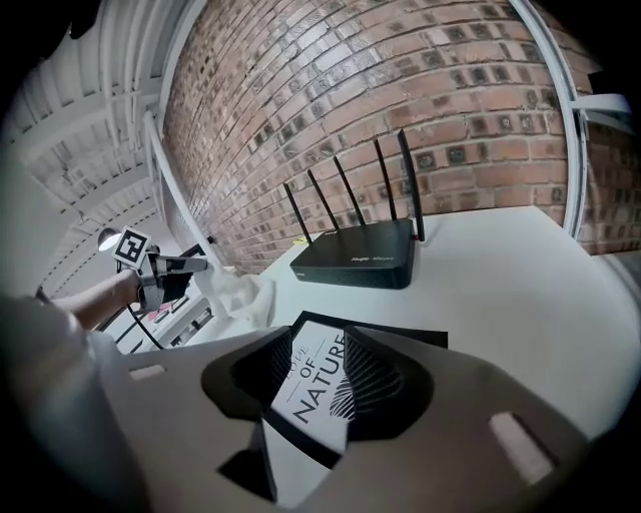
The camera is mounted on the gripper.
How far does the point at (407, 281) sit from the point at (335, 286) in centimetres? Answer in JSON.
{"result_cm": 13.1}
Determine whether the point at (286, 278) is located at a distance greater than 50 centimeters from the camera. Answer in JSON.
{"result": false}
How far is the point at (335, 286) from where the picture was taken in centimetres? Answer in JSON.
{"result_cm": 28.6}
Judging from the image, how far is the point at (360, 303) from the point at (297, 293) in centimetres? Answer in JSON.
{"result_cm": 14.2}
